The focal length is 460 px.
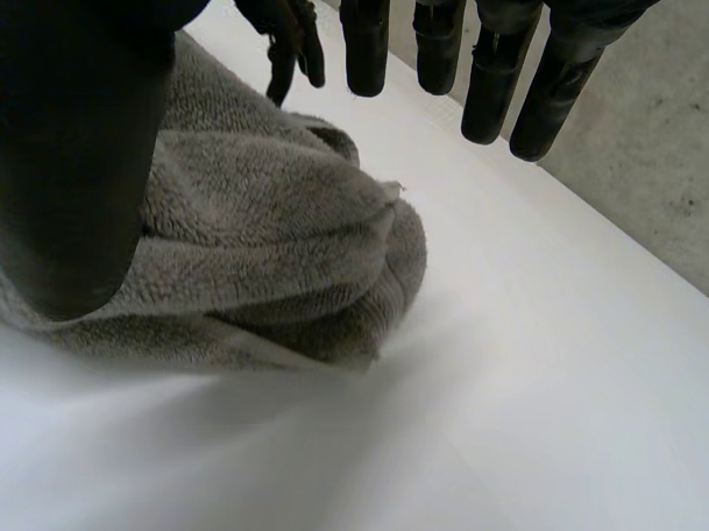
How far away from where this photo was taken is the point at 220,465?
17.1 centimetres

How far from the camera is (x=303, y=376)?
0.699 ft

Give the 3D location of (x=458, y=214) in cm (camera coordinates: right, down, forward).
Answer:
(9.7, -4.8, 43.1)

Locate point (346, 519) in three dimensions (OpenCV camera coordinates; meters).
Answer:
(-0.003, 0.098, 0.177)

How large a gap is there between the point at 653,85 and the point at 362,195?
56.4 cm

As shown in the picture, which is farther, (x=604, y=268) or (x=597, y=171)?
(x=597, y=171)

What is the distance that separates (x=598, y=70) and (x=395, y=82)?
283 millimetres

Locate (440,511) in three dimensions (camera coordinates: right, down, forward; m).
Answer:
(0.037, 0.105, 0.197)

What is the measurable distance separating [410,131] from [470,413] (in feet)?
1.292

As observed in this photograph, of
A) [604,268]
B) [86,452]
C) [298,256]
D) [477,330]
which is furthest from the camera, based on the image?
[604,268]

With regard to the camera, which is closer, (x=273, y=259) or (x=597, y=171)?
(x=273, y=259)

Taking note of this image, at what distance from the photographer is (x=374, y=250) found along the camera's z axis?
0.745 ft

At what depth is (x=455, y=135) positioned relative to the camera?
2.046 ft

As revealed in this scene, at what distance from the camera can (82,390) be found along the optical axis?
0.550 feet

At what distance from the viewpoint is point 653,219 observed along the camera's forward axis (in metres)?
0.614

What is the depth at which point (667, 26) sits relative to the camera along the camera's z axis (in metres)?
0.564

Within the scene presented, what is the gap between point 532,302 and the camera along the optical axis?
362 mm

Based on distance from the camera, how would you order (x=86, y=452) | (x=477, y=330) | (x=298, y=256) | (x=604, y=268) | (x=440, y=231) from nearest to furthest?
(x=86, y=452), (x=298, y=256), (x=477, y=330), (x=440, y=231), (x=604, y=268)

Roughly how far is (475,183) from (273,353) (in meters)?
0.381

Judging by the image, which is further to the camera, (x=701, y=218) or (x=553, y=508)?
(x=701, y=218)

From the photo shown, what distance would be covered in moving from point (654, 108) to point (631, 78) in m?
0.051

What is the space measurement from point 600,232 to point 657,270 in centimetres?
8.2

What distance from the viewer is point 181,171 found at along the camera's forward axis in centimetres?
17.5
